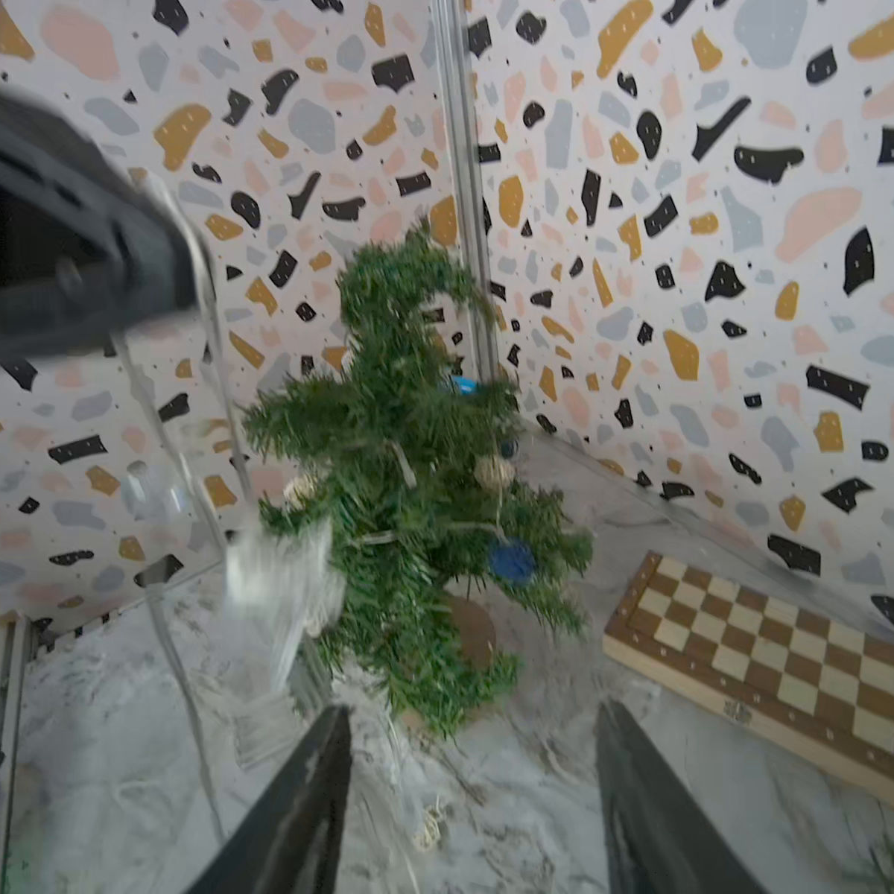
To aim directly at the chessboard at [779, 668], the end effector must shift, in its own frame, down.
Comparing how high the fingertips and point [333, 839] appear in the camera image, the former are higher.
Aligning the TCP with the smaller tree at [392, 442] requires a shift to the left.
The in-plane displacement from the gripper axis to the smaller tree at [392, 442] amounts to 4.8 centimetres to the left and 3.7 centimetres down.
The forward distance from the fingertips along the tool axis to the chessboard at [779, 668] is 24.4 centimetres.
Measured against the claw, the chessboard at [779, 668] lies right.
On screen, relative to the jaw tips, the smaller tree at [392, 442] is higher.
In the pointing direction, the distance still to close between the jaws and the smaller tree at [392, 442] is 18.9 centimetres.
